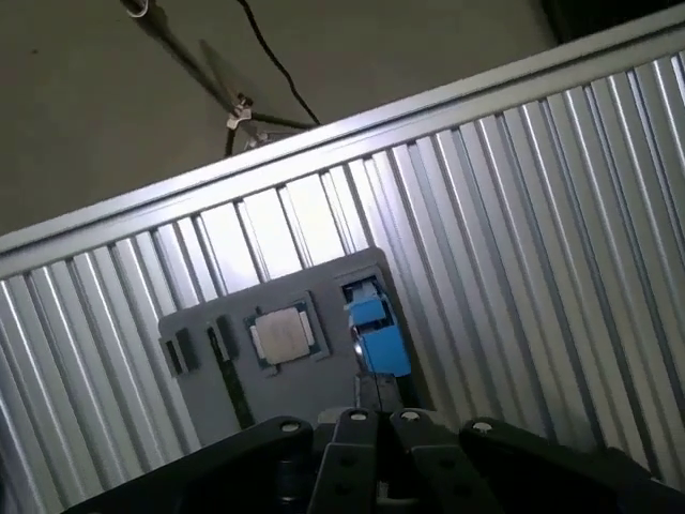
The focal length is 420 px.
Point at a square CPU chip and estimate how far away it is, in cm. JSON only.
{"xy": [285, 333], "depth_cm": 35.2}
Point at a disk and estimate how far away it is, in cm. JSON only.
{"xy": [377, 329], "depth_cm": 21.6}
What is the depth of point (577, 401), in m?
0.376
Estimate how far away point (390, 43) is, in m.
1.155
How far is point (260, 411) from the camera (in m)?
0.367
